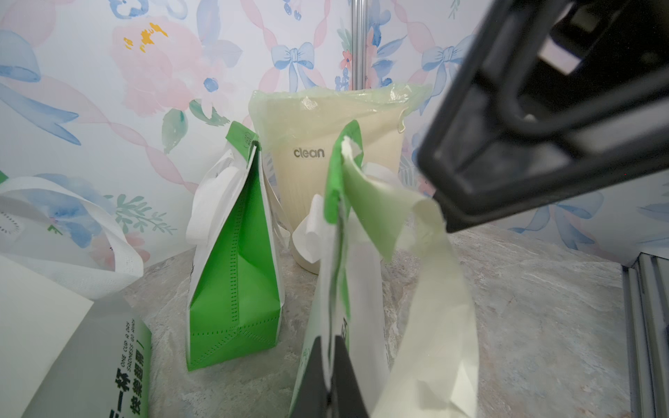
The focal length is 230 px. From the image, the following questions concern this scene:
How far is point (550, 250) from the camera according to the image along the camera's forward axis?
49.4 cm

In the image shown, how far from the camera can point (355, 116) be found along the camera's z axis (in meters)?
0.295

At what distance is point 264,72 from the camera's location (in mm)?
598

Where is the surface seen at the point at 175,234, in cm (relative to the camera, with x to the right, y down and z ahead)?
(-36.1, 4.6, 54.9)

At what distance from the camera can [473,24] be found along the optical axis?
21.46 inches

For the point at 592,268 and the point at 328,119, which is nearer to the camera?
the point at 328,119

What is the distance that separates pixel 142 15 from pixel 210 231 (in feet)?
1.422

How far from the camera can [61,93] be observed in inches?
14.94

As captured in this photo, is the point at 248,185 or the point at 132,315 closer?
the point at 248,185

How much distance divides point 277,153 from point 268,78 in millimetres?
349

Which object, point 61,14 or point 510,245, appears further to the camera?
point 510,245

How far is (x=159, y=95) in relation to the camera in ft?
1.528

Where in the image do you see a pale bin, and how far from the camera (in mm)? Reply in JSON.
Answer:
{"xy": [326, 145], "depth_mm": 329}

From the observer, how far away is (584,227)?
52.1cm

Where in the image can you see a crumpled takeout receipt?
(380, 210)

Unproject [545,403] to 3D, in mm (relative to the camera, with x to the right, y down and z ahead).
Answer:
(245, 201, 264)

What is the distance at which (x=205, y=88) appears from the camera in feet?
1.700

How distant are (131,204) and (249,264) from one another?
35.8 cm
